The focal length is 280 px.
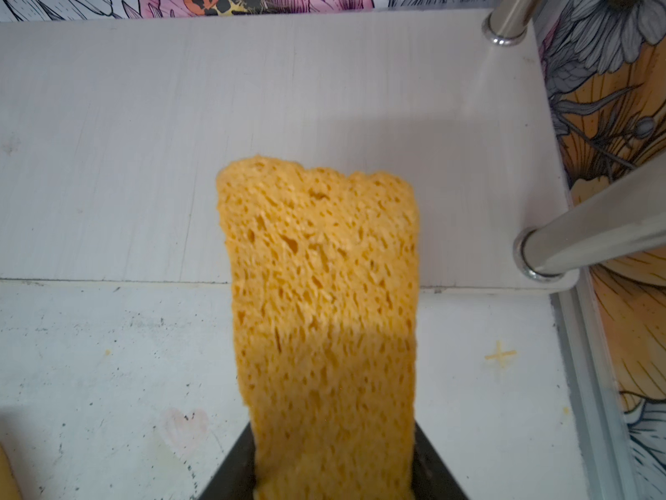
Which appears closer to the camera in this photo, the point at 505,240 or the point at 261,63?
the point at 505,240

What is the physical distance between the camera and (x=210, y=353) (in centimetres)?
21.8

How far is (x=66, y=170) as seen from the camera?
193mm

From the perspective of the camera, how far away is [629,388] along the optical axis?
0.746 ft

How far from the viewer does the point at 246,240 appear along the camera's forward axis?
2.81 inches

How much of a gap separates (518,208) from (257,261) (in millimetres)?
169

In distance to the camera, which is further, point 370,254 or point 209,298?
point 209,298

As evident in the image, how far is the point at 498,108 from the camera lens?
194 millimetres

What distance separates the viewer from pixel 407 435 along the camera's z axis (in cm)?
6.8

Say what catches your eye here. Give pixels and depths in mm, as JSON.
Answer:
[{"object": "shelf", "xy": [114, 129], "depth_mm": 201}, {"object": "orange sponge", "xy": [321, 259], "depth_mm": 70}]

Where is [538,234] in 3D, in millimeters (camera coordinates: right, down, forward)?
(113, -7, 155)

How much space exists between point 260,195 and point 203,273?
0.374ft

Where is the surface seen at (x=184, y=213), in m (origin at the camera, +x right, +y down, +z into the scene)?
(-0.095, -0.021, 0.180)

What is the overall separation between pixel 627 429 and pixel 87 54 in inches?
20.40

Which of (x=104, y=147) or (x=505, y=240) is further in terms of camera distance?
(x=104, y=147)

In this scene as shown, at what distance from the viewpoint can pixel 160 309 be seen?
230 millimetres

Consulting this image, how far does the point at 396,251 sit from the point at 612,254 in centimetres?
11.3

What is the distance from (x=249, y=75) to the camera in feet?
0.690
